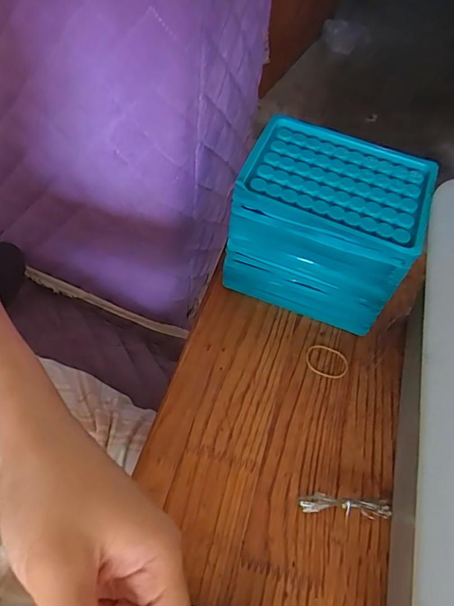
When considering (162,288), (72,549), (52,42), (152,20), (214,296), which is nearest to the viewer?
(72,549)

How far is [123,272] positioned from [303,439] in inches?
9.39

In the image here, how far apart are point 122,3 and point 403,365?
0.324 meters

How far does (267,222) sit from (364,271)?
0.077 metres

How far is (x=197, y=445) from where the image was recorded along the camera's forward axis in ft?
1.050

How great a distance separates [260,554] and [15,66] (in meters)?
0.379

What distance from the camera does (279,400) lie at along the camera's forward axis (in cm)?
34.2

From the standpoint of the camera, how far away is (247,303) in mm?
391

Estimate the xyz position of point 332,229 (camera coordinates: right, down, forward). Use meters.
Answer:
(0.070, -0.049, 0.296)

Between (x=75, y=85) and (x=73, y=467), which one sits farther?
(x=75, y=85)

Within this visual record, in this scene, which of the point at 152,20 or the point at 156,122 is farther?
the point at 156,122

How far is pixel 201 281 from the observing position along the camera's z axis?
51.5 cm

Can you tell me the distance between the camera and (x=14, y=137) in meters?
0.372

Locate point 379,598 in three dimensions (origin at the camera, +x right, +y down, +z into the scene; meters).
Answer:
(0.094, 0.182, 0.273)

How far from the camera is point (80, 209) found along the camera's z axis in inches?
15.79

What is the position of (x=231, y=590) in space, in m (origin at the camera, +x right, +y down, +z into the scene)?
(0.003, 0.175, 0.271)

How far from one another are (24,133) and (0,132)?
0.088 ft

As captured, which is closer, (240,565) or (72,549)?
(72,549)

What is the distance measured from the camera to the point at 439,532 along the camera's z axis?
185mm

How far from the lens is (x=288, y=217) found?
30.2 cm

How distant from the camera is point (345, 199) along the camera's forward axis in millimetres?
308

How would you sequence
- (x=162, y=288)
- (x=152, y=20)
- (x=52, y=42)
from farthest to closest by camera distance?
(x=162, y=288) → (x=52, y=42) → (x=152, y=20)

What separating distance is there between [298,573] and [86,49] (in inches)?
14.44
